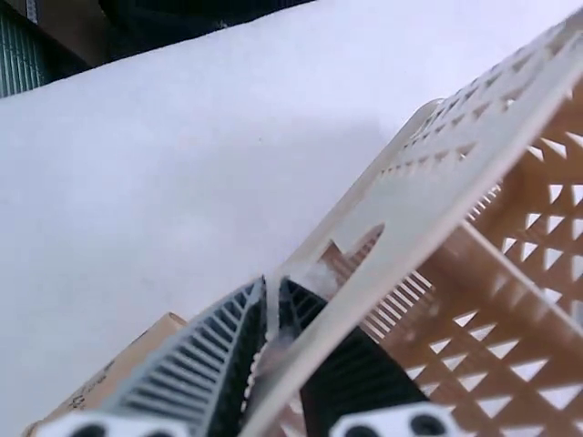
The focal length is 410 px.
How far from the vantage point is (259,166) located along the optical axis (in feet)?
0.924

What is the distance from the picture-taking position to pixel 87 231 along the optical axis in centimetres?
28.4

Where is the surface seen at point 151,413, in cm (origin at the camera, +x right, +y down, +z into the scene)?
(-2.7, 3.7, 7.9)

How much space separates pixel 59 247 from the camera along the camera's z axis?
283mm

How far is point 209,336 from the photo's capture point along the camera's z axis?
0.102 m

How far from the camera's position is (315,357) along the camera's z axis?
0.304 ft

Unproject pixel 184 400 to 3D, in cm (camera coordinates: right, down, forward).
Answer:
(-2.2, 3.6, 8.3)

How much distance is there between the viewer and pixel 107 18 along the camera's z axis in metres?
0.624

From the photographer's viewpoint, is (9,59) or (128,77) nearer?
(128,77)

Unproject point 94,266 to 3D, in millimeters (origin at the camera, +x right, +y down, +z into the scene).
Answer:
(-133, 31, 278)

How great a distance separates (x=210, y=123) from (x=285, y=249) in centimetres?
10.7

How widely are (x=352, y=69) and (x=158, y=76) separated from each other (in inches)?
5.62

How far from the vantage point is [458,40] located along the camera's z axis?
287mm

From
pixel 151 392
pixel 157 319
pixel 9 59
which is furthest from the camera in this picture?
pixel 9 59

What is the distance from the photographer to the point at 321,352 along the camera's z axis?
0.093 meters

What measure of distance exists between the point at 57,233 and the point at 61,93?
108 mm

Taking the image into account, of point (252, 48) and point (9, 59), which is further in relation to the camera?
point (9, 59)

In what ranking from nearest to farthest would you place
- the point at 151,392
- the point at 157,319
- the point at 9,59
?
the point at 151,392 < the point at 157,319 < the point at 9,59

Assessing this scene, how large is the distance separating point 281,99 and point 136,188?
11.9 cm

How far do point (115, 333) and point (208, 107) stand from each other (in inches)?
6.52

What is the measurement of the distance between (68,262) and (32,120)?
115 mm

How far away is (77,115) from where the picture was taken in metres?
0.305
